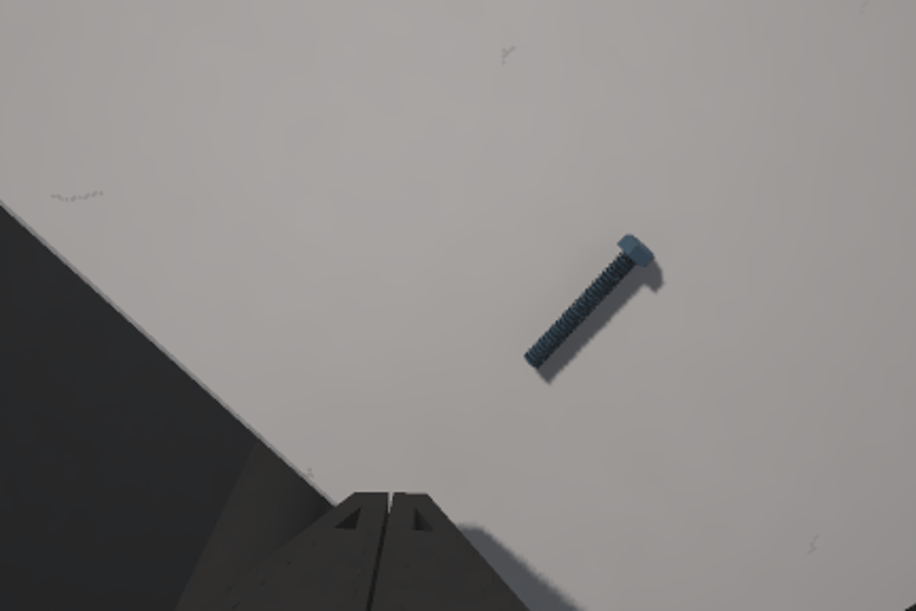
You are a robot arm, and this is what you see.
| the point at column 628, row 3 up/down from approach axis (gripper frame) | Up 7.0 centimeters. |
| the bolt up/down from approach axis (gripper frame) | Up 3.1 centimeters. |
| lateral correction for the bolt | Right. |
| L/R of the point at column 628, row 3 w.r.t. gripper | Right. |
